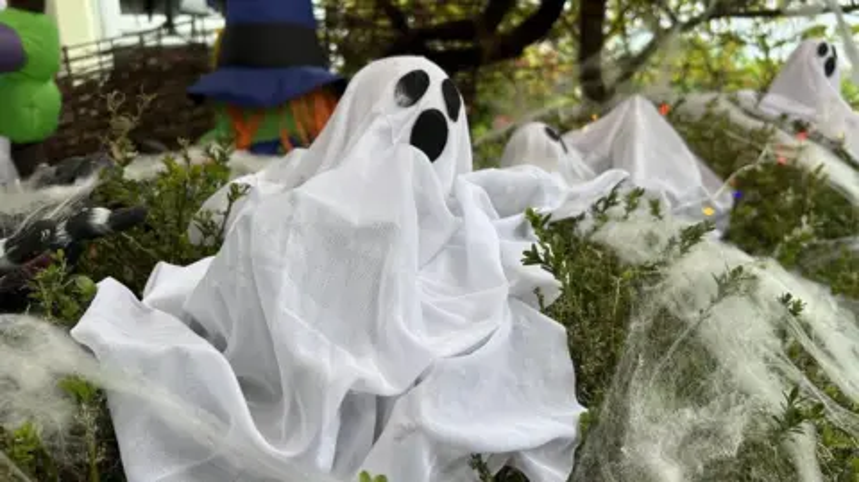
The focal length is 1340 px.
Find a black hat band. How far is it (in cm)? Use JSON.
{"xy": [271, 45], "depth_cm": 414.8}
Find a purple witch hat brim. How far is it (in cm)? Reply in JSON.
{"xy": [262, 85], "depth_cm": 407.0}
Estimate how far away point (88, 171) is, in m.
3.206
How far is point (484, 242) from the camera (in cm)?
292.4
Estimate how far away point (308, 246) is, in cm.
271.0
